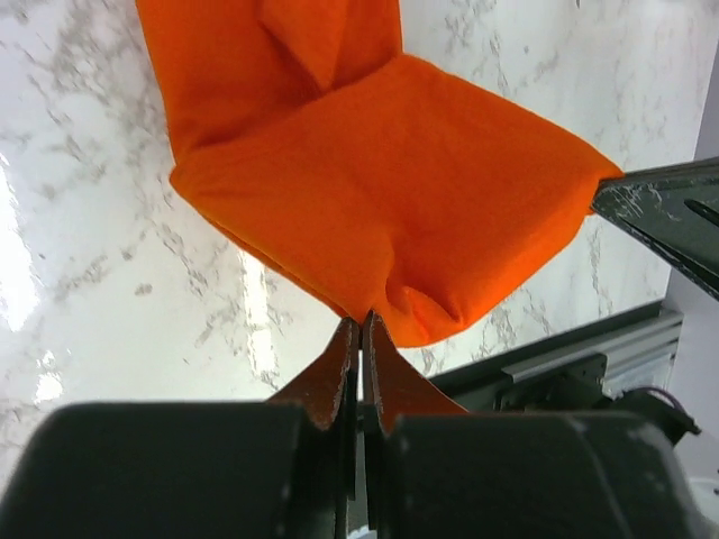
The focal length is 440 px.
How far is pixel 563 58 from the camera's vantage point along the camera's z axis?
426mm

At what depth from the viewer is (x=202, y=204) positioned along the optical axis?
0.749 ft

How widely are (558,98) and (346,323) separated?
1.343 feet

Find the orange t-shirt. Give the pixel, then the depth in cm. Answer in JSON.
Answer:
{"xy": [371, 179], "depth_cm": 23.1}

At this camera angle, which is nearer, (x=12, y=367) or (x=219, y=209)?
(x=219, y=209)

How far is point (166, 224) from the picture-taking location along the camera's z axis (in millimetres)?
288

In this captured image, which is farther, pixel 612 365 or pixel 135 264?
pixel 612 365

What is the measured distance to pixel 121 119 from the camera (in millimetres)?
261

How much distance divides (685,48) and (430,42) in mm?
380

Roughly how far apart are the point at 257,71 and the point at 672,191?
237 millimetres

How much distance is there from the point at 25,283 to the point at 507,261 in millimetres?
271

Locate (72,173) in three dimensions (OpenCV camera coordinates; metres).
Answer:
(-0.172, -0.057, 0.255)

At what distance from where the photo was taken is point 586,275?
0.54m

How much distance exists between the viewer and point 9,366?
26.4cm

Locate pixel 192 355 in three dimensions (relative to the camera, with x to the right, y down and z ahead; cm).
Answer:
(-12.6, 6.1, 32.0)

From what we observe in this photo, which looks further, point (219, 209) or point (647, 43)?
point (647, 43)

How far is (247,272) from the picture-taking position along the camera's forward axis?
1.063 feet

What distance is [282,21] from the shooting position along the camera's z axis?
0.27m
